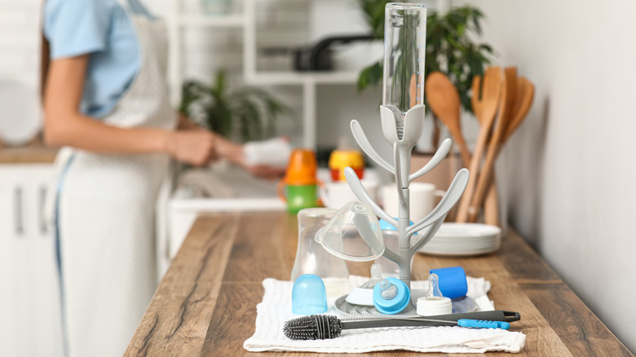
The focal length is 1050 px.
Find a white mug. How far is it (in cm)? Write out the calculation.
Position in the image: (416, 200)
Edges: (382, 201), (445, 192)
Span in the image = sqrt((445 - 382)^2 + (201 - 192)^2) = 64 px
Actual span: about 11.0 cm
Distance = focal length * actual span / span in the image = 1050 * 11.0 / 64 = 180.5 cm
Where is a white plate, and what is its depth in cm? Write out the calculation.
Position in the image: (464, 240)
Edges: (420, 249), (501, 235)
Span in the image = sqrt((501 - 420)^2 + (249 - 235)^2) = 82 px
Actual span: about 13.6 cm
Distance = focal length * actual span / span in the image = 1050 * 13.6 / 82 = 174.1 cm
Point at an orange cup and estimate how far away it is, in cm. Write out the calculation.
Position in the image: (300, 182)
Edges: (297, 212), (303, 149)
Span in the image = sqrt((303 - 297)^2 + (212 - 149)^2) = 63 px
Actual span: about 13.0 cm
Distance = focal length * actual span / span in the image = 1050 * 13.0 / 63 = 216.7 cm
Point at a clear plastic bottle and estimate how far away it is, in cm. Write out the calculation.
Position in the image: (318, 253)
Edges: (303, 209), (333, 297)
Span in the image = sqrt((333 - 303)^2 + (297 - 209)^2) = 93 px
Actual span: about 13.7 cm
Distance = focal length * actual span / span in the image = 1050 * 13.7 / 93 = 154.7 cm
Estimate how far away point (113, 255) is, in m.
2.295
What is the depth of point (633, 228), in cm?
144.1
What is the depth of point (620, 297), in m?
1.481
